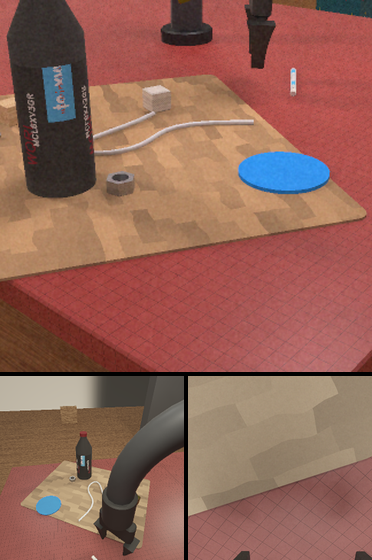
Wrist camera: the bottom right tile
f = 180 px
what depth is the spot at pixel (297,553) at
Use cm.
15.3 cm
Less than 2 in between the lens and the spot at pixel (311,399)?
no
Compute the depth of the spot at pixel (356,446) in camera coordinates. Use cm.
12.2 cm
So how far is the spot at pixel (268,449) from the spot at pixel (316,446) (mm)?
34 mm
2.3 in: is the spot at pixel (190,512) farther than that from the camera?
yes
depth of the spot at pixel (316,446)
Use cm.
12.3 cm
